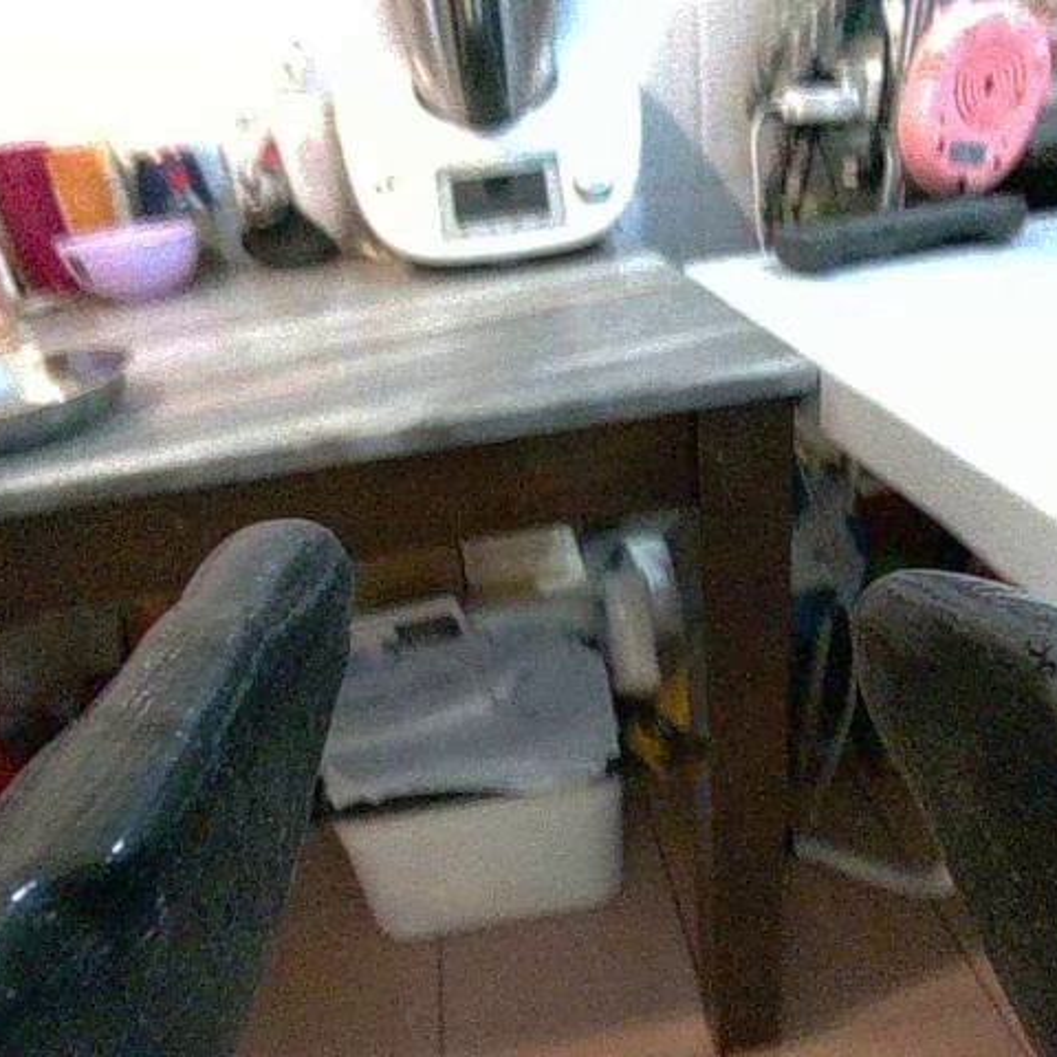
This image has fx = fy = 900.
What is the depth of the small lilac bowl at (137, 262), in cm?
87.1
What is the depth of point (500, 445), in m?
0.524
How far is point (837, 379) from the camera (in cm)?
50.5
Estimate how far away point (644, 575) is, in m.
1.128
